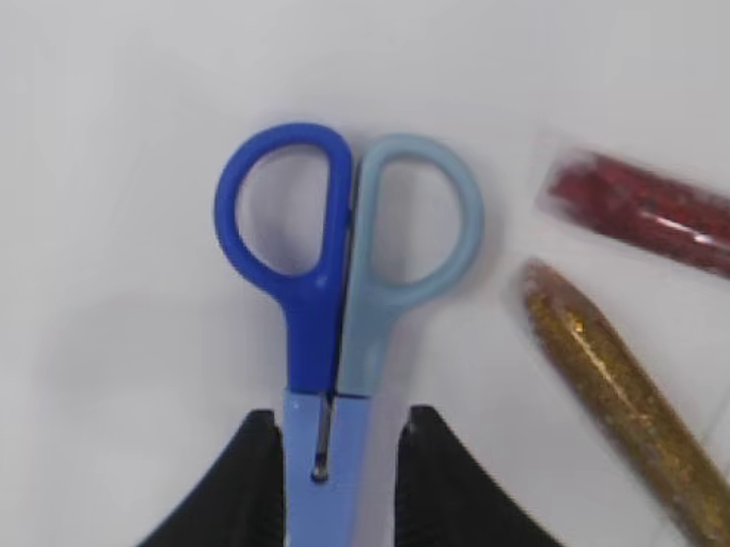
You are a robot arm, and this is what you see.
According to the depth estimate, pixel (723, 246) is 14.0 centimetres from the camera.
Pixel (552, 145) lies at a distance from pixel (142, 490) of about 11.9 centimetres.
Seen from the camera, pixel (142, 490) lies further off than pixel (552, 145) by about 2.2 centimetres.
